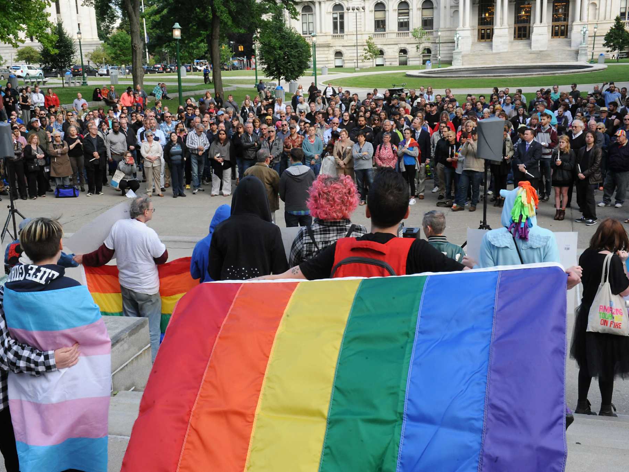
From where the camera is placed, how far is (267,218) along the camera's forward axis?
6.10m

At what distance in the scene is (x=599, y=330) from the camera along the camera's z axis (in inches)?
245

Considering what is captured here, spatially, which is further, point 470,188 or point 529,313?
point 470,188

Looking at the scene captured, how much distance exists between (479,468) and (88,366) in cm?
234

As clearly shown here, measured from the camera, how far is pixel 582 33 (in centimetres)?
7661

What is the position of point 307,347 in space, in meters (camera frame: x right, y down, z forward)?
(-0.04, 0.61, 3.69)

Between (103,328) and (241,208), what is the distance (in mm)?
2104

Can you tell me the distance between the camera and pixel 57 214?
1584cm

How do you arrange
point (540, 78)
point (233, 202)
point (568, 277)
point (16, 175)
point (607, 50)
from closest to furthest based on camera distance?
point (568, 277) < point (233, 202) < point (16, 175) < point (540, 78) < point (607, 50)

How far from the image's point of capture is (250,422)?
342cm

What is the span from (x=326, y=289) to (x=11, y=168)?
15879 mm

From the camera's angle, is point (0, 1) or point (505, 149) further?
point (0, 1)

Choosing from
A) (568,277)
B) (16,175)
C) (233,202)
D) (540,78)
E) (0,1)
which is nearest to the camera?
(568,277)

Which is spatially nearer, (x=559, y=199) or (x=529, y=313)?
(x=529, y=313)

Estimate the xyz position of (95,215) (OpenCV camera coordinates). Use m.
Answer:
(-5.38, -0.51, 16.38)

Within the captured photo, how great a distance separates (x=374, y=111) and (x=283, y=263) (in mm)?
17103

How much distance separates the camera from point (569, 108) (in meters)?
24.9

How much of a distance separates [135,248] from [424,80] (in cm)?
5213

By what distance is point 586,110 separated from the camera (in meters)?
23.2

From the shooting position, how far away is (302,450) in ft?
10.7

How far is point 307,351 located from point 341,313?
319mm

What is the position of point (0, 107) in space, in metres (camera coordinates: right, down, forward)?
(-13.96, -5.72, 29.57)

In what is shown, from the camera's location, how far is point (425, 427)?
3213 millimetres
